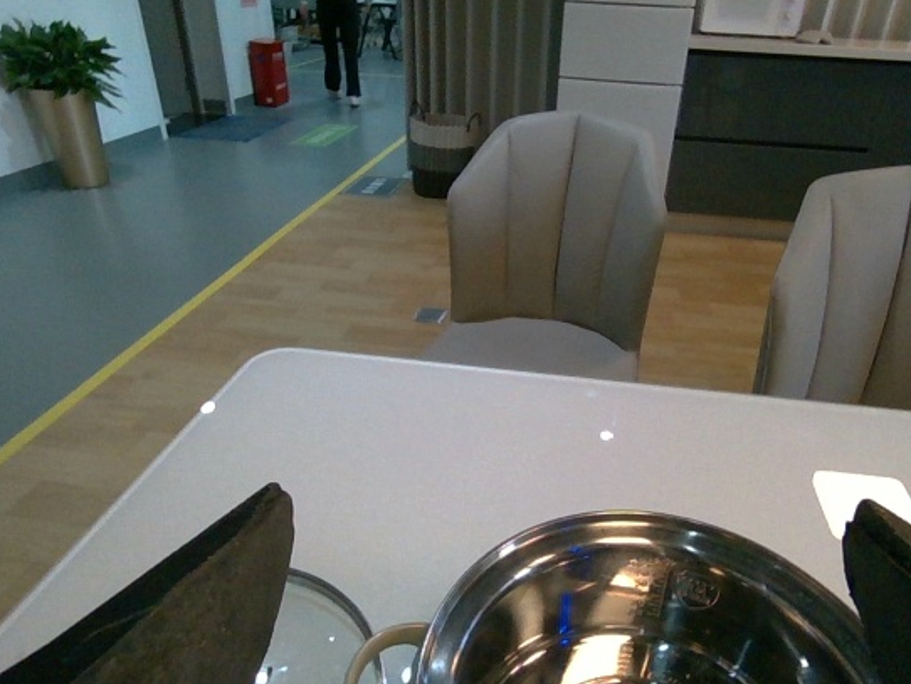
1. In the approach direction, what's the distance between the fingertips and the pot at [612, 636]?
Approx. 20 cm.
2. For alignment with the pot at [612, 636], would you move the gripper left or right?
Right.
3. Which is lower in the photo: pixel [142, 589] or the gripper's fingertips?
Pixel [142, 589].
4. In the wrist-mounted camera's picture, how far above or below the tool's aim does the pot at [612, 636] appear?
Down by 27 cm.
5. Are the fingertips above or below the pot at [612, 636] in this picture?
Above.
